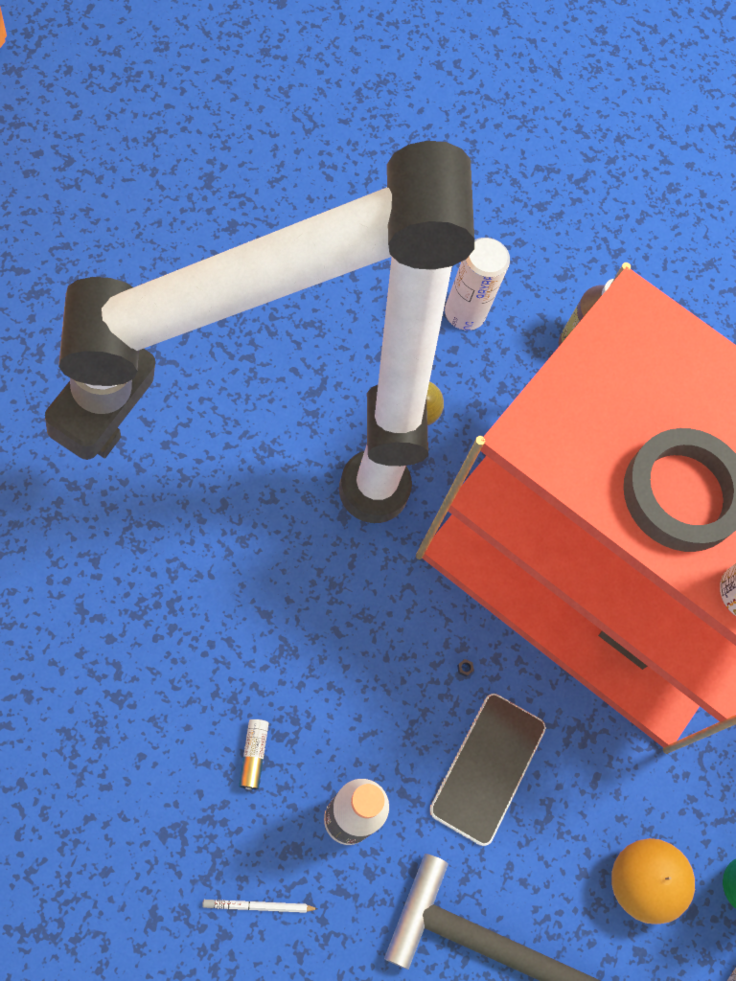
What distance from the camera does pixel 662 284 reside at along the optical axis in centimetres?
153.4

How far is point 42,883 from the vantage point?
1.179 metres

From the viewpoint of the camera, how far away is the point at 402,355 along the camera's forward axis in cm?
101.6

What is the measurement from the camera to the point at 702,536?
1015 mm

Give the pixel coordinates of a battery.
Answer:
(253, 754)

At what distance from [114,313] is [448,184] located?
0.289 meters

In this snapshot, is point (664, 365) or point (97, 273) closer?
point (664, 365)

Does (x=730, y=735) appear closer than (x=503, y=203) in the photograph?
Yes

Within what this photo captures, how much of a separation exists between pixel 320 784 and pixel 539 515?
1.202 feet

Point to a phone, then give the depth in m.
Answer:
(488, 769), 1.268 m

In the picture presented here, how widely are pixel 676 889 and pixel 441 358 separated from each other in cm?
66.2

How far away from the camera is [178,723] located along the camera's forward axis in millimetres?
1252

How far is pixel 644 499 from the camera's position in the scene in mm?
1021

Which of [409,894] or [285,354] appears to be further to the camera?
[285,354]

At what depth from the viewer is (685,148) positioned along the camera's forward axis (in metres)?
1.620

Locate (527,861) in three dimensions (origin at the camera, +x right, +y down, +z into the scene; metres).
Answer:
(0.169, 0.393, 1.246)

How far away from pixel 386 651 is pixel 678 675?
12.71 inches

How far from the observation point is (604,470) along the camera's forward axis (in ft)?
3.457

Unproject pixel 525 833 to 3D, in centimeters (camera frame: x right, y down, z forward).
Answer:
(16.8, 36.7, 125.6)
